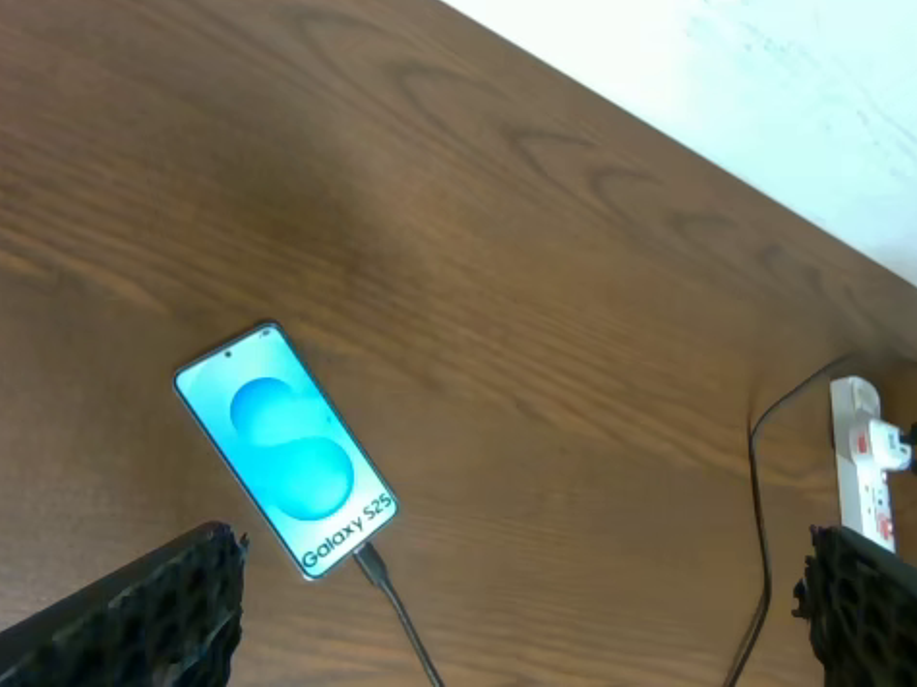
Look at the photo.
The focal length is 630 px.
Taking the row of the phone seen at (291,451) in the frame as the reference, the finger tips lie below it.
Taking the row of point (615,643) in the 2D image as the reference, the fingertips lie above it.
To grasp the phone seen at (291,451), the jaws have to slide left.
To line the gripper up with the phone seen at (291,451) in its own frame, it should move 13.8 centimeters left and 15.4 centimeters down.
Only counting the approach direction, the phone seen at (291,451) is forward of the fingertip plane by 23.7 centimeters.
